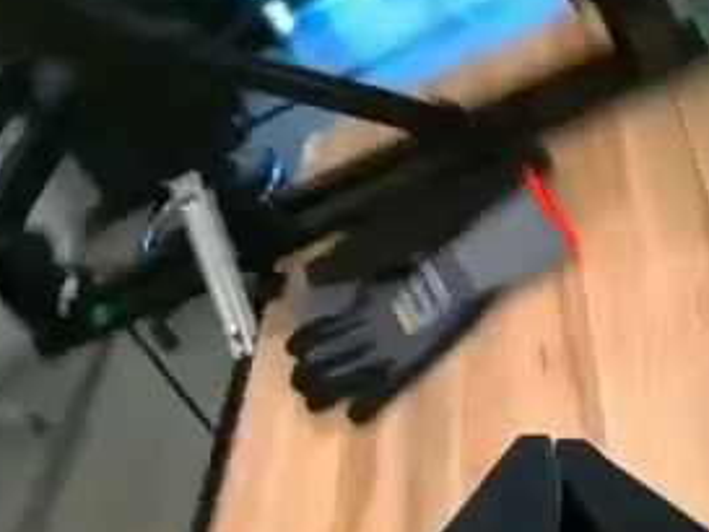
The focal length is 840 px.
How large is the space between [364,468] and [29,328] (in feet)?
1.502

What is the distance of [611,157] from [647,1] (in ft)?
0.355

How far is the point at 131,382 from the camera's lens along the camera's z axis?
234.6 centimetres

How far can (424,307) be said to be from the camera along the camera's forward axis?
559 mm

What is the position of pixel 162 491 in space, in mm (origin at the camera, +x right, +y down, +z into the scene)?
(-425, 512, 1934)

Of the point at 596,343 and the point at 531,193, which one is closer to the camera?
the point at 596,343

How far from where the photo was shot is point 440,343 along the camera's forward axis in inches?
21.43

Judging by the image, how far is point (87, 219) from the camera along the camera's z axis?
10.850ft

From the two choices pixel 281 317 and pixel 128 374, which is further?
pixel 128 374

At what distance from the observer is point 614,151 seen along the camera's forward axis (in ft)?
1.907

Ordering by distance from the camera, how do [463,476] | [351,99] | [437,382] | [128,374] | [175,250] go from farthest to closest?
[128,374] > [175,250] > [351,99] > [437,382] > [463,476]

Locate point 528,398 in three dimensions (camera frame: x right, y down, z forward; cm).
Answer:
(10.1, 7.7, 47.4)

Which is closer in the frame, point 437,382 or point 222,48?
point 437,382

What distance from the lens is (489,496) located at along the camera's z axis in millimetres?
83

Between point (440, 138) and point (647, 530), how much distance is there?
59.9 cm

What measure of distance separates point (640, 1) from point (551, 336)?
24.9 cm

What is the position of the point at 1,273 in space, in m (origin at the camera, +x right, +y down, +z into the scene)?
(-0.311, 0.009, 0.800)

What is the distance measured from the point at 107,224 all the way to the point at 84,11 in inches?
107.42

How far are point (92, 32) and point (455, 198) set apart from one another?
28.1cm

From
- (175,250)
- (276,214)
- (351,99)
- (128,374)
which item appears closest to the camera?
(351,99)

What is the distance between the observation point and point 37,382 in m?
2.639

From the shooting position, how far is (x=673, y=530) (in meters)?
0.072

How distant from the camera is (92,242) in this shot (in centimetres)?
320.9
